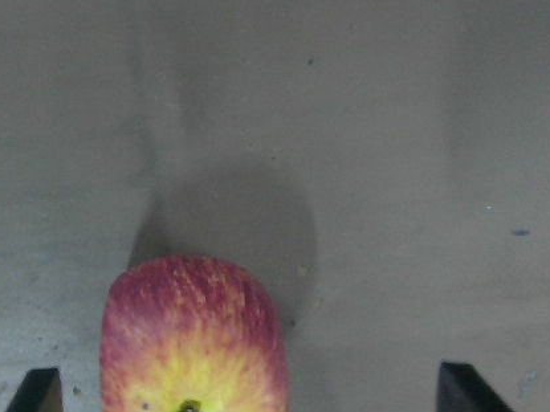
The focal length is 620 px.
the apple forward distance from tips along the approach axis: 12 millimetres
the apple left-right relation to gripper: left
in-hand camera vertical offset from the tool axis to the apple: up by 1 millimetre
